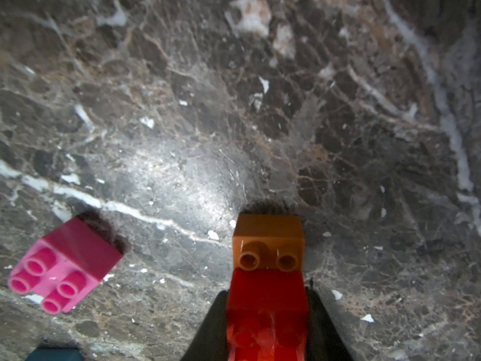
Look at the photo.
**Question:** left or right of the gripper, the pink brick at <69, 260>?
**Answer:** Left.

**Question:** If the gripper moves 2 centimetres in the direction it points, is it still short of the pink brick at <69, 260>, or not? (yes/no)
**Answer:** No.

**Question:** The pink brick at <69, 260> - up or down from the tool axis in the wrist image?
**Answer:** Up.

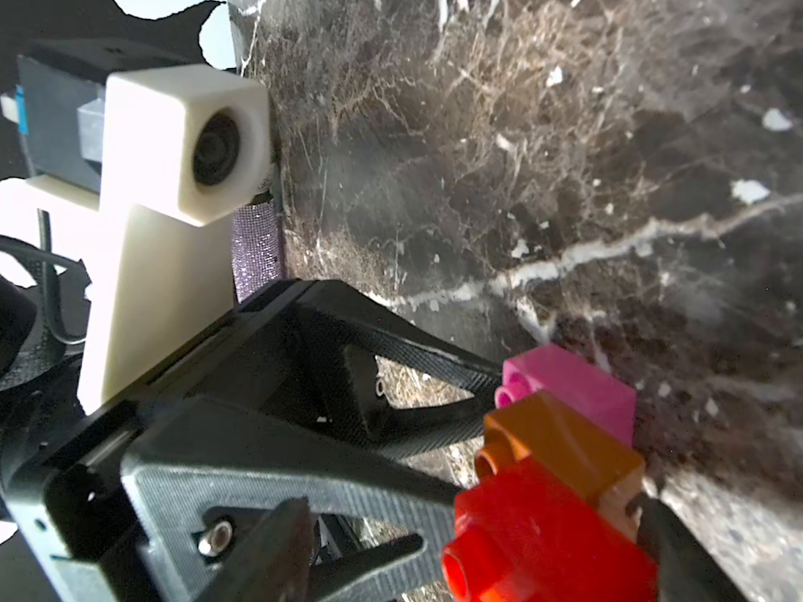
**Question:** left or right of the gripper, the pink brick at <549, 368>?
**Answer:** Right.

**Question:** If the gripper moves 2 centimetres in the direction it points, is it still short of the pink brick at <549, 368>, or not? (yes/no)
**Answer:** Yes.

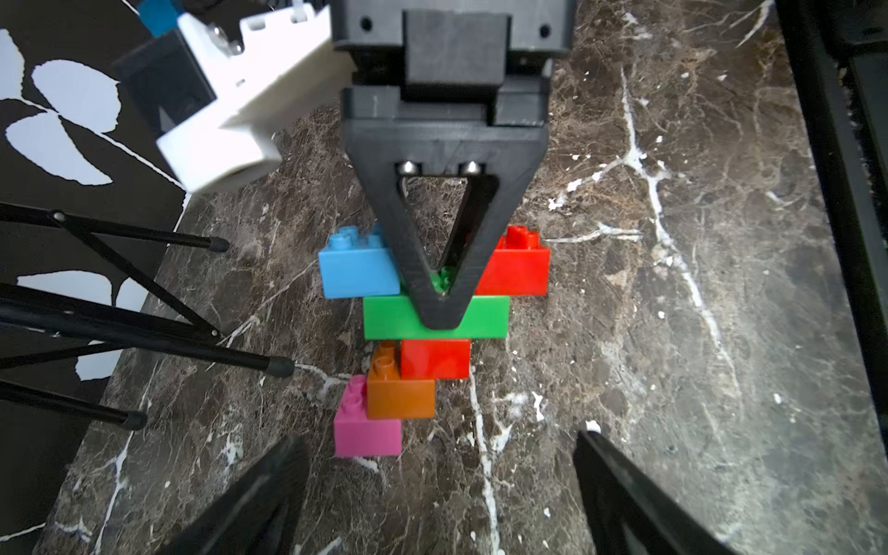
**Question:** left or right of the gripper, the blue brick at <359, 270>?
**Answer:** Left.

**Question:** If the gripper moves 2.2 centimetres in the direction it points, is it still short of the green bar at <390, 315>, or not? (yes/no)
**Answer:** Yes.

